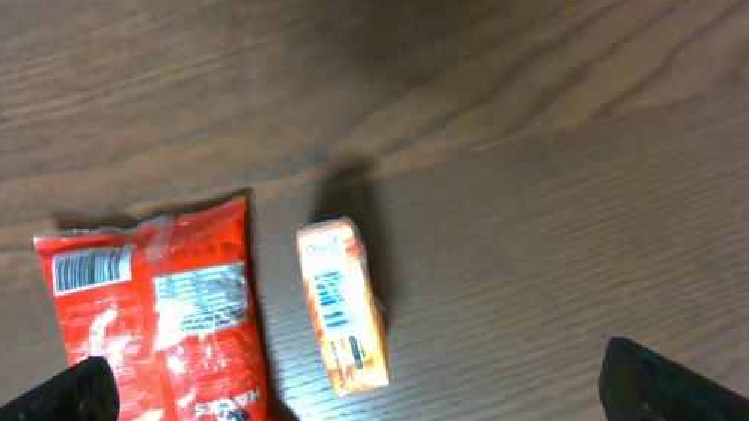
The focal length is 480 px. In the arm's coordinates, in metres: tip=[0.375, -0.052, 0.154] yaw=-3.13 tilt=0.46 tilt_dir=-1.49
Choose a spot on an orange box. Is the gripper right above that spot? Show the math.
Orange box: pixel (339, 295)
Going straight down, the gripper lands at: (356, 303)
Offset right in the picture ≈ -0.008 m
Offset up in the picture ≈ 0.004 m
Picture right, in the arm's axes = (cos(yaw), sin(yaw)) = (cos(-3.13), sin(-3.13)) = (-1.000, -0.012)
Picture up, in the arm's axes = (-sin(yaw), cos(yaw)) = (0.012, -1.000)
Move = offset right × picture right + offset up × picture up = -0.008 × (-1.000, -0.012) + 0.004 × (0.012, -1.000) = (0.008, -0.004) m
Goal = tip + move = (0.375, -0.052) + (0.008, -0.004) = (0.383, -0.056) m
Distance to move = √(0.008² + (-0.004)²) = 0.009 m
Lined up (within 0.02 m)? 0.009 < 0.02, so yes
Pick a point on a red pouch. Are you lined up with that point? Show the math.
Red pouch: pixel (147, 281)
Going straight down, the gripper lands at: (356, 303)
Offset right in the picture ≈ -0.101 m
Offset up in the picture ≈ 0.006 m
Picture right, in the arm's axes = (cos(yaw), sin(yaw)) = (cos(-3.13), sin(-3.13)) = (-1.000, -0.012)
Picture up, in the arm's axes = (-sin(yaw), cos(yaw)) = (0.012, -1.000)
Move = offset right × picture right + offset up × picture up = -0.101 × (-1.000, -0.012) + 0.006 × (0.012, -1.000) = (0.101, -0.005) m
Goal = tip + move = (0.375, -0.052) + (0.101, -0.005) = (0.476, -0.057) m
Distance to move = √(0.101² + (-0.005)²) = 0.101 m
Lined up (within 0.02 m)? 0.101 ≥ 0.02, so no
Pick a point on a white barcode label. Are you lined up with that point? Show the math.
White barcode label: pixel (88, 268)
Going straight down, the gripper lands at: (356, 303)
Offset right in the picture ≈ -0.132 m
Offset up in the picture ≈ 0.012 m
Picture right, in the arm's axes = (cos(yaw), sin(yaw)) = (cos(-3.13), sin(-3.13)) = (-1.000, -0.012)
Picture up, in the arm's axes = (-sin(yaw), cos(yaw)) = (0.012, -1.000)
Move = offset right × picture right + offset up × picture up = -0.132 × (-1.000, -0.012) + 0.012 × (0.012, -1.000) = (0.132, -0.010) m
Goal = tip + move = (0.375, -0.052) + (0.132, -0.010) = (0.507, -0.062) m
Distance to move = √(0.132² + (-0.010)²) = 0.132 m
Lined up (within 0.02 m)? 0.132 ≥ 0.02, so no
